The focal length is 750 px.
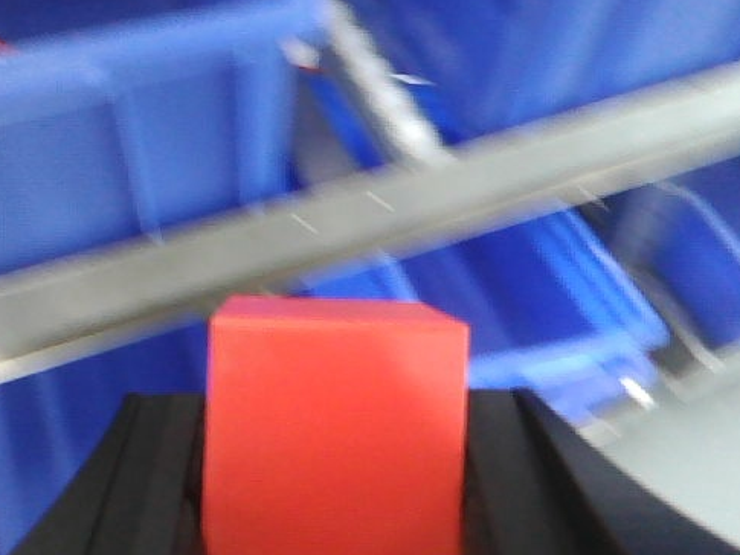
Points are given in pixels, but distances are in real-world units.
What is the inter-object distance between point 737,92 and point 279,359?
0.678 m

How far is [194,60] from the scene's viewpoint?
37.5cm

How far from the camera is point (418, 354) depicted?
0.339ft

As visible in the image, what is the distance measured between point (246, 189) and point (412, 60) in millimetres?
220

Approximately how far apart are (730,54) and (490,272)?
1.609 feet

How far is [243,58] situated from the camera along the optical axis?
391 mm

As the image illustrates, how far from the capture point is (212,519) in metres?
0.106

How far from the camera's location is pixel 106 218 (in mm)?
452

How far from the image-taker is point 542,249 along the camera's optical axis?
3.269 feet

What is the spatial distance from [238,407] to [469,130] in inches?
20.63

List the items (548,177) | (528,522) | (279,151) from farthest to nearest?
(548,177), (279,151), (528,522)

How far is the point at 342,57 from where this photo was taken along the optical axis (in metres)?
0.624

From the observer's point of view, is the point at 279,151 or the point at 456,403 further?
the point at 279,151

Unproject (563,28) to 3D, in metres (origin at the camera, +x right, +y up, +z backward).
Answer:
(0.129, 0.167, -0.508)

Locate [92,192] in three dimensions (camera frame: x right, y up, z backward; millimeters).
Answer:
(-159, 49, -424)

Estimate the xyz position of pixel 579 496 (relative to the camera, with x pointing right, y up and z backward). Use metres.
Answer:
(0.023, -0.024, -0.088)

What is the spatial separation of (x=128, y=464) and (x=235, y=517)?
19mm

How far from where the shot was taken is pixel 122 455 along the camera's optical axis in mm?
96

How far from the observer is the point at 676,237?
1097 mm

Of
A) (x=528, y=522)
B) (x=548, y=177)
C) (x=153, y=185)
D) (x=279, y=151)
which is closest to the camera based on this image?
(x=528, y=522)

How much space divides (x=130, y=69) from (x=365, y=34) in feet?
1.149

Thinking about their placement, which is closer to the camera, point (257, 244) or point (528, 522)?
point (528, 522)

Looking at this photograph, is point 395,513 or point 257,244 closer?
point 395,513
